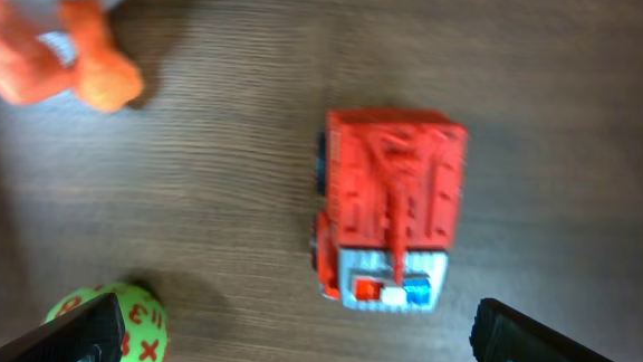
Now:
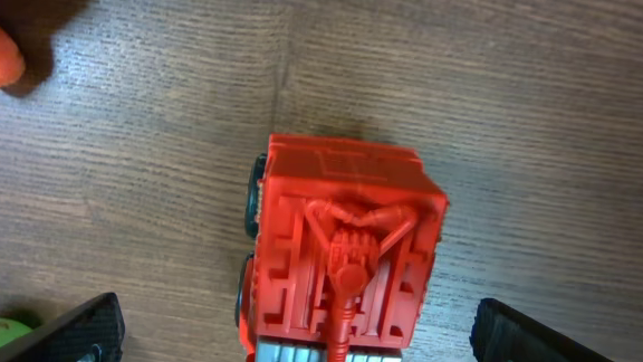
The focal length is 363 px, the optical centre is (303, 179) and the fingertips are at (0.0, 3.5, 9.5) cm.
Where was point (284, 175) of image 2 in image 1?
[349, 123]
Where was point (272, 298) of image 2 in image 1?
[349, 213]
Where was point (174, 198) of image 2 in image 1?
[253, 175]
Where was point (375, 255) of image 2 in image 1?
[419, 170]
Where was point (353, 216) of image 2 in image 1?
[401, 143]
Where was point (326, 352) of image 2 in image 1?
[391, 253]
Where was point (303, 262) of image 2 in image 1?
[368, 183]
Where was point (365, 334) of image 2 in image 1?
[417, 236]
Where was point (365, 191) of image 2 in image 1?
[406, 128]
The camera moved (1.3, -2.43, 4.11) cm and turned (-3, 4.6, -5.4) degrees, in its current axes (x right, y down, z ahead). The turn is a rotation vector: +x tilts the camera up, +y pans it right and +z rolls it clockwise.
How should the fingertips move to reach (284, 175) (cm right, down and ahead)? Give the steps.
Match in image 1: (349, 123)
Lens distortion: small
With the camera's turn undone = (349, 123) rotated by (3, -4.6, 5.4) degrees = (326, 107)
Disparity in y = 107 − 175 = -68 px
Pixels from centre = 107 − 179 = -72 px
Depth = (focal length × move down − pixels from centre × move ahead) ÷ disparity = (363 × (-2.43) − (-72) × 4.11) ÷ (-68) = (-882.09 − (-295.92)) ÷ (-68) = -586.17 ÷ (-68) = 8.6 cm
Right of the camera = (x − centre x) × depth ÷ focal length = (284 − 303) × 8.6 ÷ 363 = -0.5 cm
Down from the camera = (y − centre y) × depth ÷ focal length = (175 − 179) × 8.6 ÷ 363 = -0.1 cm
Offset = (right, down, depth) − fingertips = (-0.5, -0.1, 8.6) − (0.0, 3.5, 9.5) = (-0.5, -3.6, -0.9) cm
Between the fingers? no
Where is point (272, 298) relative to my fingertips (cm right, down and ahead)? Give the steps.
Match in image 1: (349, 213)
Lens distortion: small
With the camera's turn undone = (349, 213) rotated by (3, -4.6, 5.4) degrees = (317, 197)
Disparity in y = 197 − 298 = -101 px
Pixels from centre = 197 − 179 = 18 px
Depth = (focal length × move down − pixels from centre × move ahead) ÷ disparity = (363 × (-2.43) − 18 × 4.11) ÷ (-101) = (-882.09 − 73.98) ÷ (-101) = -956.07 ÷ (-101) = 9.5 cm
Right of the camera = (x − centre x) × depth ÷ focal length = (272 − 303) × 9.5 ÷ 363 = -0.8 cm
Down from the camera = (y − centre y) × depth ÷ focal length = (298 − 179) × 9.5 ÷ 363 = 3.1 cm
Offset = (right, down, depth) − fingertips = (-0.8, 3.1, 9.5) − (0.0, 3.5, 9.5) = (-0.8, -0.4, 0.0) cm
Between the fingers? yes
